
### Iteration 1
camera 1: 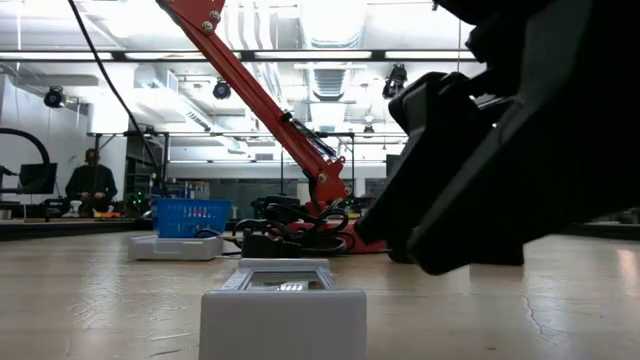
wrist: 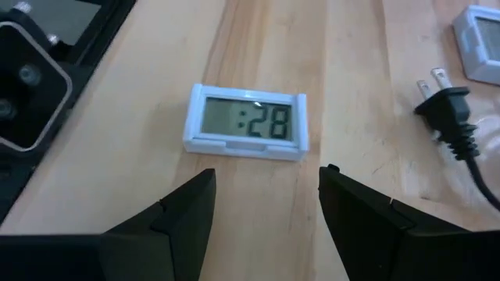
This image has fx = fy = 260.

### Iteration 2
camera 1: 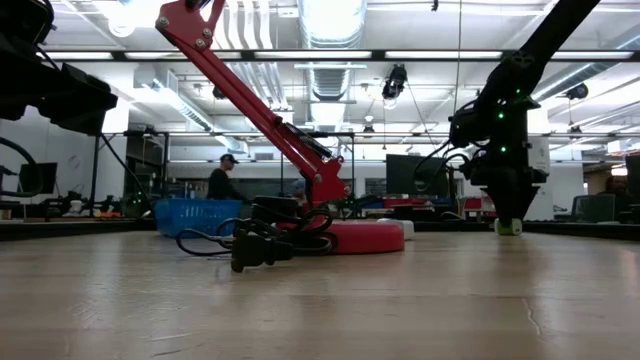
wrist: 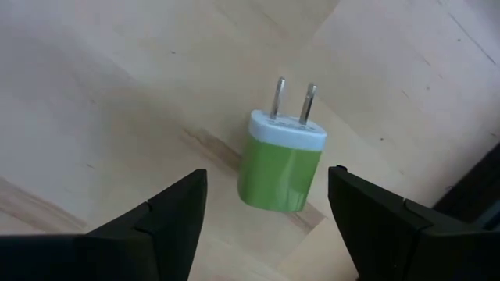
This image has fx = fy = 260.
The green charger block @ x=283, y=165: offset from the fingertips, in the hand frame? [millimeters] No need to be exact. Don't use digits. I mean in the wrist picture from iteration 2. Four millimetres to the right / seven millimetres up / one millimetre forward
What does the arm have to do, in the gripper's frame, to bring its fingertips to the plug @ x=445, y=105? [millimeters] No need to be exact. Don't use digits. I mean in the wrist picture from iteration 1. Ninety-nine millimetres to the right / twenty-three millimetres up / forty-five millimetres forward
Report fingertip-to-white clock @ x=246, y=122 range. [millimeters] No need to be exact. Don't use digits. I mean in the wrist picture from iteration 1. Thirty-nine millimetres
